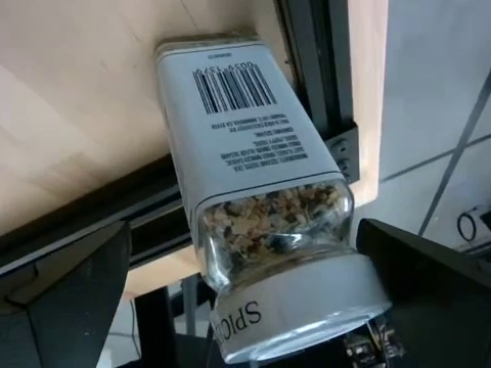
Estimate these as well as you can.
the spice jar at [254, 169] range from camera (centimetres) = 9.2
